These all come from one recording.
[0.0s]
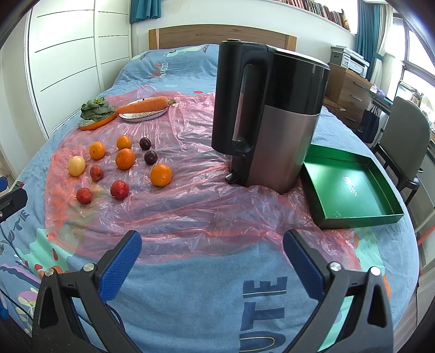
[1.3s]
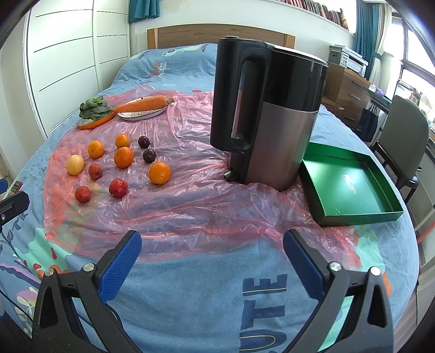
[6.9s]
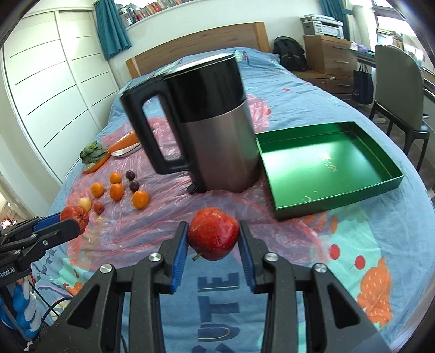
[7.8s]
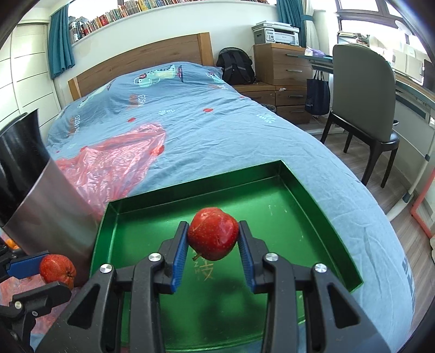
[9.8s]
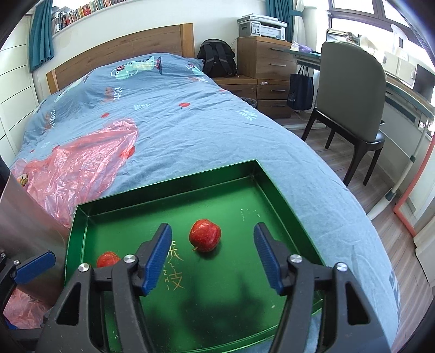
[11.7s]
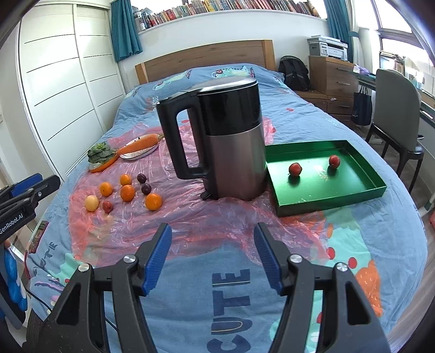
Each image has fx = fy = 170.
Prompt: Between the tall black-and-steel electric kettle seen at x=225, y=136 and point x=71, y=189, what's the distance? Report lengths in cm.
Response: 69.3 cm

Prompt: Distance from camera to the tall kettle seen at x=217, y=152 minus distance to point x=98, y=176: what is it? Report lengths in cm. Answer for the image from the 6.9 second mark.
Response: -23.7 cm

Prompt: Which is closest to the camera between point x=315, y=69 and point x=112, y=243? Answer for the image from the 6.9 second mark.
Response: Point x=112, y=243

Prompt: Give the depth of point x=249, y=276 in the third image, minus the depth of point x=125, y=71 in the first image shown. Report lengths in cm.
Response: -89.0 cm

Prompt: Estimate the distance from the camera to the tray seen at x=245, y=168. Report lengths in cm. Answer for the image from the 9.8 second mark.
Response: 24.8 cm

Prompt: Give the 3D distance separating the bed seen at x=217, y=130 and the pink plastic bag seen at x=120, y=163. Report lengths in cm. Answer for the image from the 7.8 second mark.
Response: 26.6 cm

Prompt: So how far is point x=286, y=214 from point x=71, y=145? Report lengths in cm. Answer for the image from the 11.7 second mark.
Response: 145.7 cm

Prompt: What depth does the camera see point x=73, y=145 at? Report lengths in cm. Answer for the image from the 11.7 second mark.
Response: 96.9 cm

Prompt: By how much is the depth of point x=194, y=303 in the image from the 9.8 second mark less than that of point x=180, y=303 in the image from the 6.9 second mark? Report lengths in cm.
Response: 4.8 cm

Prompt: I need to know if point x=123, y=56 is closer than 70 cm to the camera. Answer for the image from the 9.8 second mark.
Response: No

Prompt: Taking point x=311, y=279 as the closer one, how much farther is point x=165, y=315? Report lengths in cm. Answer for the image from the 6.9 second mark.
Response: 11.8 cm

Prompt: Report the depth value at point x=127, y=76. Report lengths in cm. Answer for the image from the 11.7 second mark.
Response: 155.2 cm

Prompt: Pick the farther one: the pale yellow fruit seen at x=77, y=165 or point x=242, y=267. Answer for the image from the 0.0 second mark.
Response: The pale yellow fruit seen at x=77, y=165

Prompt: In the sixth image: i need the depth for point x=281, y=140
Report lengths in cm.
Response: 48.6 cm

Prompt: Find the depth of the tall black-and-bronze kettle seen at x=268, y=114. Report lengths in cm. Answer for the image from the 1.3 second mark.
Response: 19.7 cm

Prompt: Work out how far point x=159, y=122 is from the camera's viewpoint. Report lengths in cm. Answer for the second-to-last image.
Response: 44.1 cm

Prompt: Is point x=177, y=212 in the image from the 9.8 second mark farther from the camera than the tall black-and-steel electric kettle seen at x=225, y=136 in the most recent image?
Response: No

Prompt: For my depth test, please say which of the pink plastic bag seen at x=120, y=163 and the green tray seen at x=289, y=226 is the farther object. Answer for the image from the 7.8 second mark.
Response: The pink plastic bag

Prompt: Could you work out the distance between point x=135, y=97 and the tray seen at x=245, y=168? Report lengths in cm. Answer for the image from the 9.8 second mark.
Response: 76.7 cm

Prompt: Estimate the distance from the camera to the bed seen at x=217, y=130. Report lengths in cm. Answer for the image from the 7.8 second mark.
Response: 43.2 cm

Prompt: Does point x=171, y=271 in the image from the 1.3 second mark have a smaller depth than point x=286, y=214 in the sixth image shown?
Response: Yes

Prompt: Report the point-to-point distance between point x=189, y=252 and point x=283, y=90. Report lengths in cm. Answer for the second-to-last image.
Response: 167.3 cm

